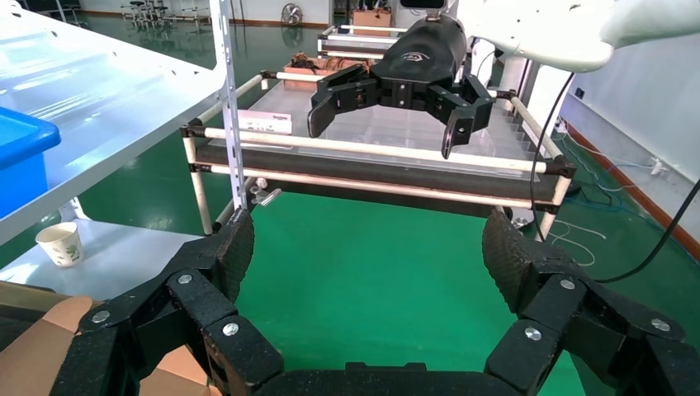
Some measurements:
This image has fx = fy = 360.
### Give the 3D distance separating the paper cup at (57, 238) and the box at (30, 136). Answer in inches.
I get 23.7 in.

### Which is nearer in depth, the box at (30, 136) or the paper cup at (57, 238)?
The closer one is the box.

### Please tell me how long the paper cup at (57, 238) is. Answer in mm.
I'd put the paper cup at (57, 238) at 93 mm.

